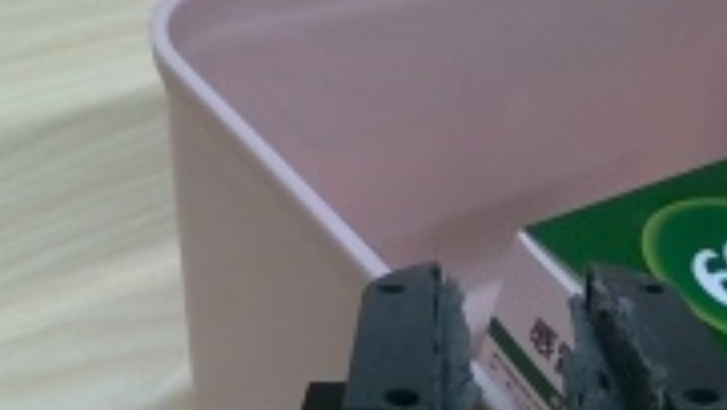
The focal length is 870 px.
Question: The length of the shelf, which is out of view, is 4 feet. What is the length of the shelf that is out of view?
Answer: The shelf is 4 feet long.

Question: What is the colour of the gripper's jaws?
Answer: Dark grey

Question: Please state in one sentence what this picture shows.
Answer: The picture shows the two jaws of a gripper positioned near a green and white box inside a pale pink container.

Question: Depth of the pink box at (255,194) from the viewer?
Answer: The pink box at (255,194) appears at a camera distance of 0.131 m.

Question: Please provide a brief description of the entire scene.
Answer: A pale pink container with rounded corners rests on a light surface with a wood-like grain. A box with a green top and a pale side bearing printed characters is inside the container. Two dark grey gripper jaws extend into view from the bottom of the image.

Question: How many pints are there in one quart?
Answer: Two pints

